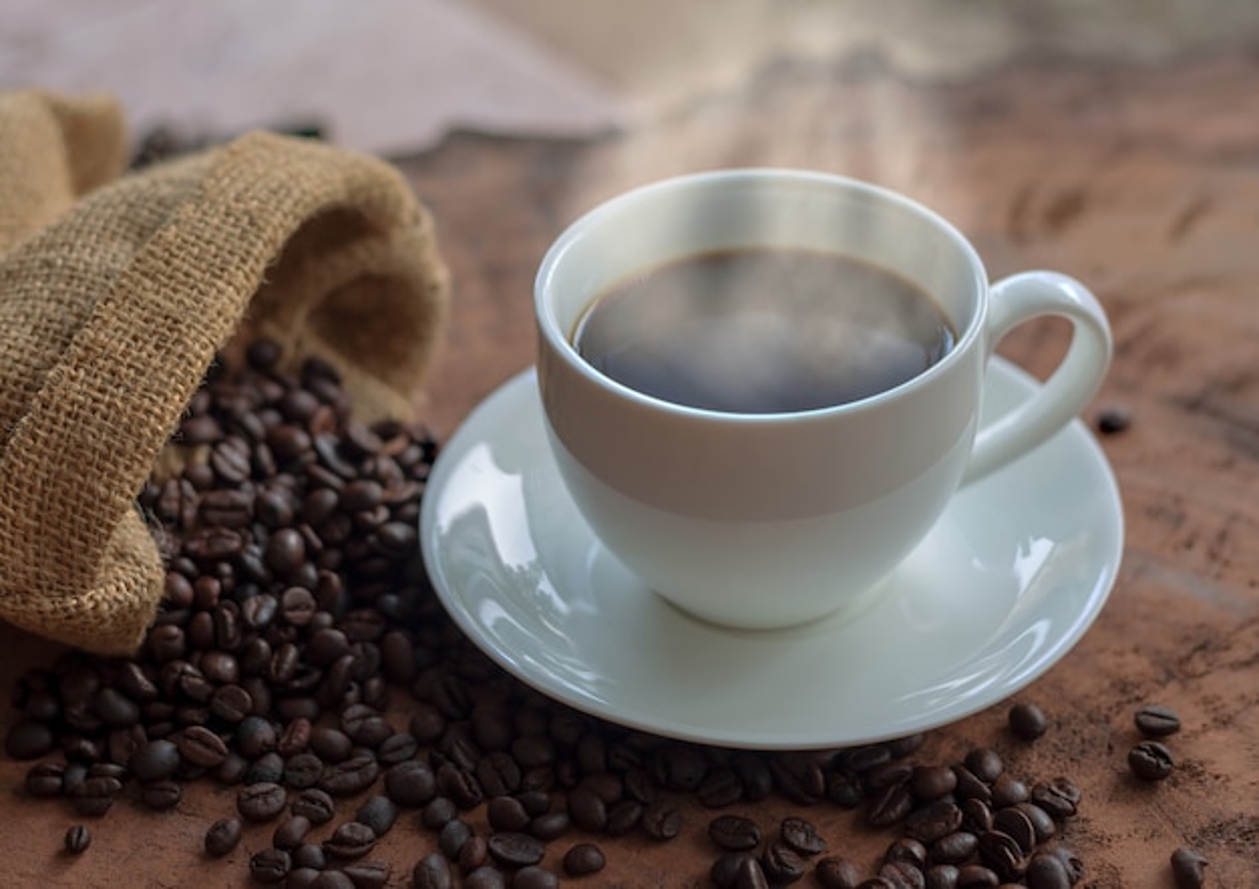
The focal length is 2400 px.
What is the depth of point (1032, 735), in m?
0.485
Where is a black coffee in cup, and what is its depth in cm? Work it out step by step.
Pixel: (763, 332)
Edges: (574, 332), (952, 328)
Span in pixels = √((952 - 574)² + (332 - 328)²) = 378 px
True span ≈ 7.8 cm
Distance from the camera = focal length · true span / span in pixels = 2400 · 7.8 / 378 = 49.5 cm
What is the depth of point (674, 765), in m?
0.478
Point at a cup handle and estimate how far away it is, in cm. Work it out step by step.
Pixel: (1060, 383)
Edges: (982, 477), (1068, 278)
Span in pixels = √((1068 - 982)² + (477 - 278)²) = 217 px
True span ≈ 4.4 cm
Distance from the camera = focal length · true span / span in pixels = 2400 · 4.4 / 217 = 48.7 cm
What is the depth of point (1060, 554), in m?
0.497
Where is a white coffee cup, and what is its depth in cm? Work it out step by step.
Pixel: (809, 463)
Edges: (552, 447), (1107, 342)
Span in pixels = √((1107 - 552)² + (447 - 342)²) = 565 px
True span ≈ 10.9 cm
Distance from the camera = focal length · true span / span in pixels = 2400 · 10.9 / 565 = 46.3 cm
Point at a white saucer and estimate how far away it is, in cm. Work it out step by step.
Pixel: (795, 674)
Edges: (439, 590), (1103, 602)
Span in pixels = √((1103 - 439)² + (602 - 590)²) = 664 px
True span ≈ 13.5 cm
Distance from the camera = focal length · true span / span in pixels = 2400 · 13.5 / 664 = 48.8 cm
